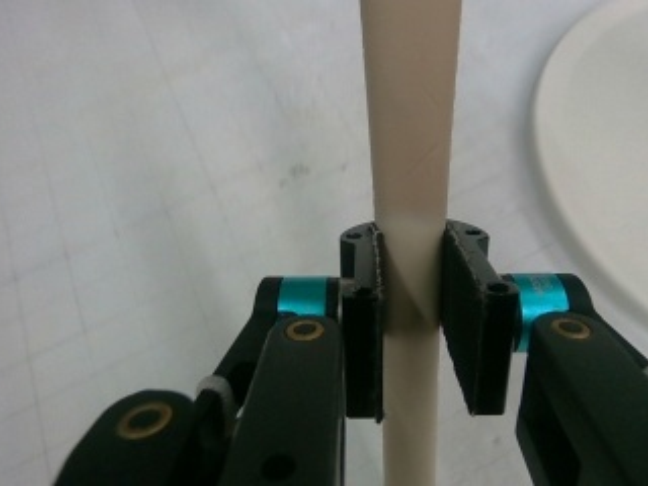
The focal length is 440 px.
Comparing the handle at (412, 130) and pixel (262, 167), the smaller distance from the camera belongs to the handle at (412, 130).
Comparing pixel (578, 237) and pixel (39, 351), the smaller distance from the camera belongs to pixel (578, 237).
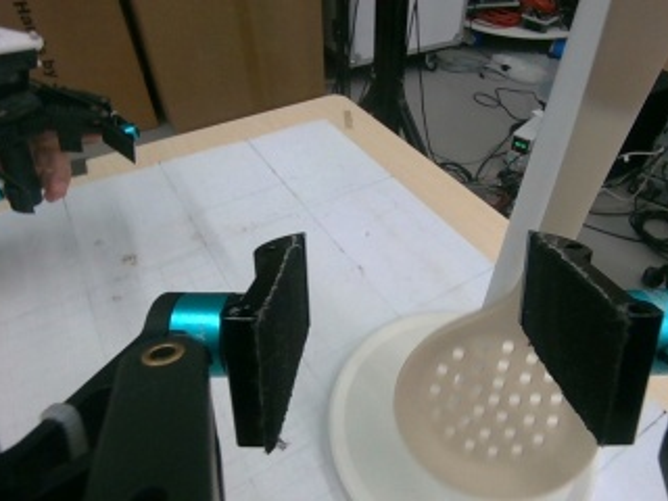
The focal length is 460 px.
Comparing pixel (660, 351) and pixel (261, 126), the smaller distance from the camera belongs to pixel (660, 351).
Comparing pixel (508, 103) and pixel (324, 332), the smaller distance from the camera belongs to pixel (324, 332).
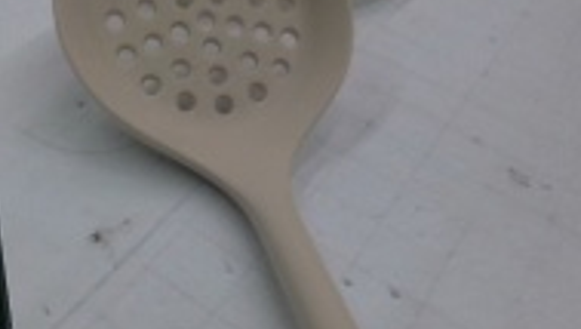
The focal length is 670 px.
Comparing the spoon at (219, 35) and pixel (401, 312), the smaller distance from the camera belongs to pixel (401, 312).
